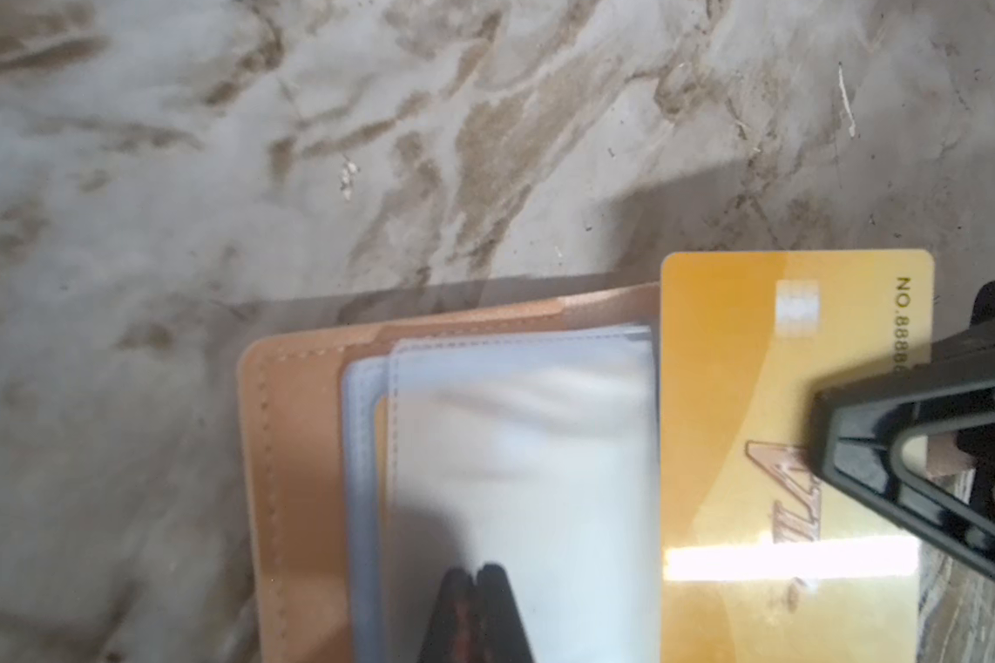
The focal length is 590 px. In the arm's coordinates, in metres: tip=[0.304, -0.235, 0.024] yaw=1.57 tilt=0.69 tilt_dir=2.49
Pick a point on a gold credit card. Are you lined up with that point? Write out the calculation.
Gold credit card: pixel (778, 537)
Going straight down, the gripper lands at: (429, 575)
Gap right in the image ≈ 0.063 m
Gap up in the image ≈ 0.003 m
Image right, in the arm's axes = (cos(yaw), sin(yaw)) = (cos(1.57), sin(1.57)) = (0.001, 1.000)
Image up, in the arm's axes = (-sin(yaw), cos(yaw)) = (-1.000, 0.001)
Move = gap right * image right + gap up * image up = 0.063 * (0.001, 1.000) + 0.003 * (-1.000, 0.001) = (-0.003, 0.063) m
Goal = tip + move = (0.304, -0.235) + (-0.003, 0.063) = (0.301, -0.172) m
Length of the move = sqrt((-0.003)^2 + 0.063^2) = 0.063 m
Lined up (within 0.02 m)? 0.063 >= 0.02, so no
